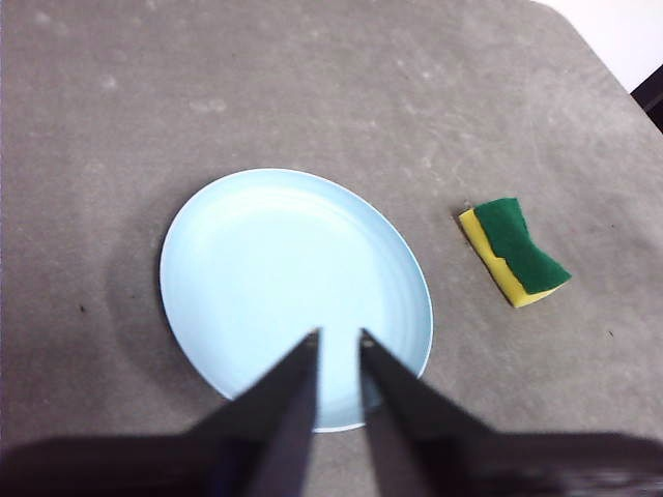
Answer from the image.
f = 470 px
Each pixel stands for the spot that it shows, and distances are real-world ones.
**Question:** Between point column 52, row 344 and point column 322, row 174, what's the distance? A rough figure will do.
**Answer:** About 256mm apart.

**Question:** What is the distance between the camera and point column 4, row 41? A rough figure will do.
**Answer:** It's 356mm away.

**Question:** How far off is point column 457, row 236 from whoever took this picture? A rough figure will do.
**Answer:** It's 473mm away.

